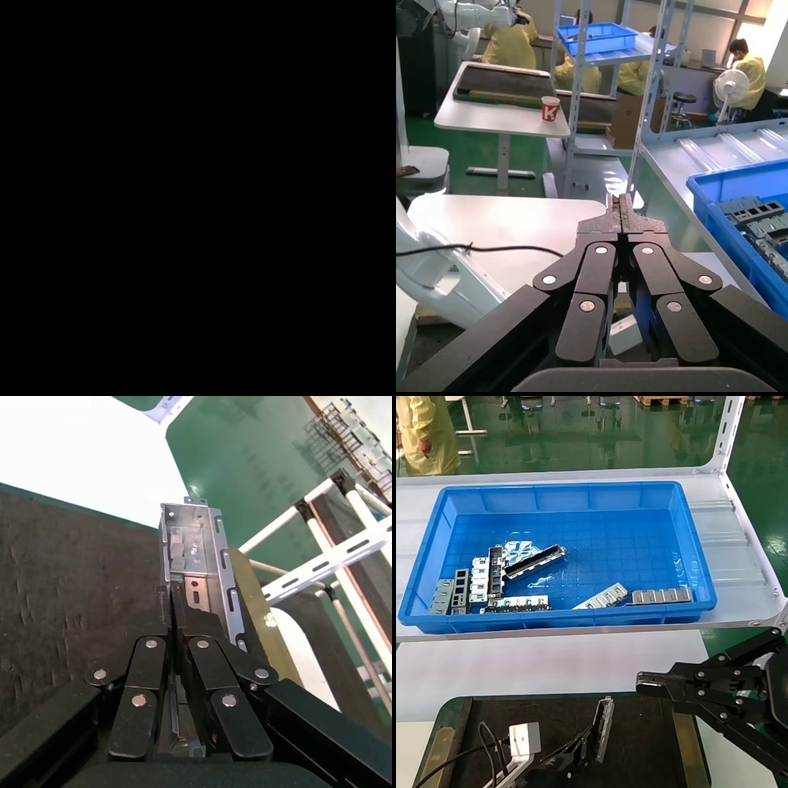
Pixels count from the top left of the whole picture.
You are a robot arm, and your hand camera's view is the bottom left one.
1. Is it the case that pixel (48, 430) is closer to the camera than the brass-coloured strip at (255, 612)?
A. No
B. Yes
A
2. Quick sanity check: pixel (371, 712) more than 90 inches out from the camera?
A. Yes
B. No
B
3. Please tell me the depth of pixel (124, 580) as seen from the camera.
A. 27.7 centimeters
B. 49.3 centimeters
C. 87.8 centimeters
A
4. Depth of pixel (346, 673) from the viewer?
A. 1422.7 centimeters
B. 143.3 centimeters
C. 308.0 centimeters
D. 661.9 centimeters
B
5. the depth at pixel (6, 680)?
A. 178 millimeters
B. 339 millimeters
A
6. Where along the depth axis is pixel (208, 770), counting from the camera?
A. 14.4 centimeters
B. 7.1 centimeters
B
